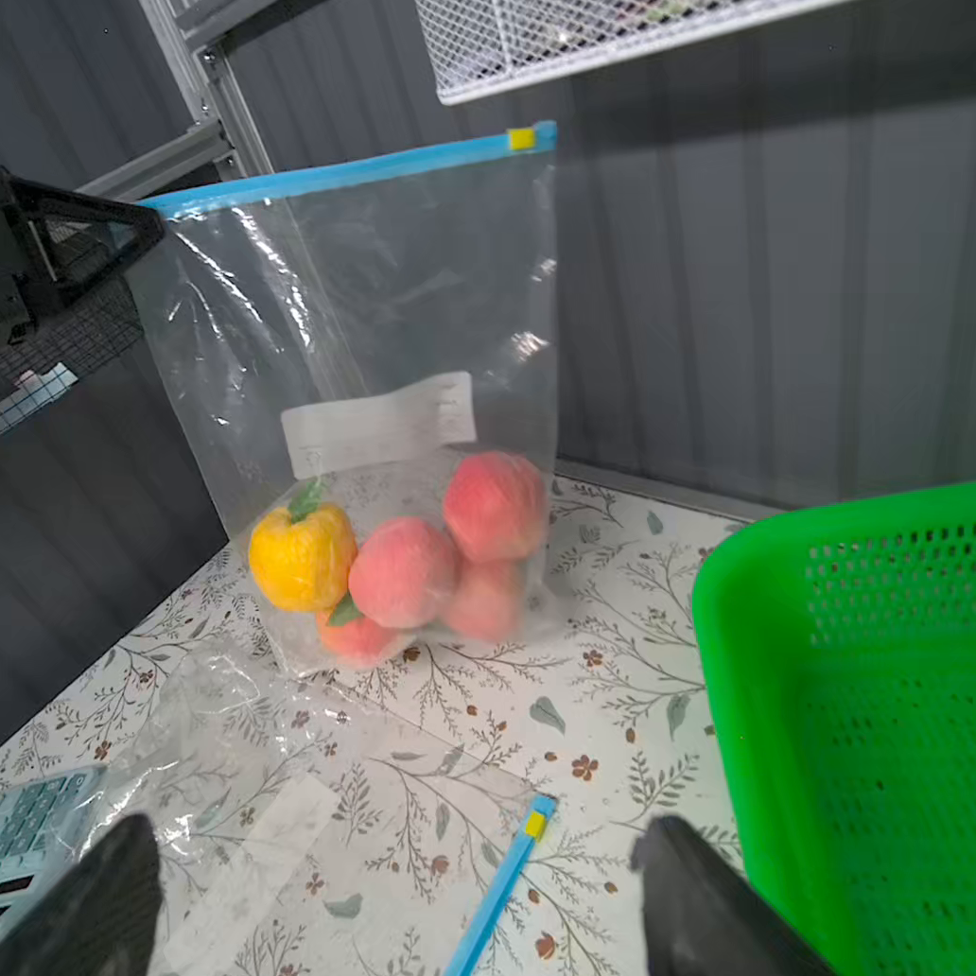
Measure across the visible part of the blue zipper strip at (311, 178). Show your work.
Actual size: about 21.5 cm
Edges: (150, 208), (555, 134)
Size in the image = sqrt((555 - 150)^2 + (208 - 134)^2) = 412 px
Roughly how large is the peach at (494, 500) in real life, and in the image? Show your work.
Actual size: about 7.1 cm
Edges: (492, 451), (497, 560)
Size in the image = sqrt((497 - 492)^2 + (560 - 451)^2) = 109 px
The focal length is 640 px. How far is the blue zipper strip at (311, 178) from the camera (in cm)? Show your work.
Distance = focal length * actual size / size in the image = 640 * 21.5 / 412 = 33.4 cm
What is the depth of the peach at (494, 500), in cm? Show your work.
Distance = focal length * actual size / size in the image = 640 * 7.1 / 109 = 41.7 cm
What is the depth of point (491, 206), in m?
0.322
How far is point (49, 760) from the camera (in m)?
0.607
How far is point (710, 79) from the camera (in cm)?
38.6
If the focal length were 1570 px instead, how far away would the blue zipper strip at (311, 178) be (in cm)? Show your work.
Distance = focal length * actual size / size in the image = 1570 * 21.5 / 412 = 81.9 cm
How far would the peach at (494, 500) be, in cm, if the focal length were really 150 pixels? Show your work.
Distance = focal length * actual size / size in the image = 150 * 7.1 / 109 = 9.8 cm
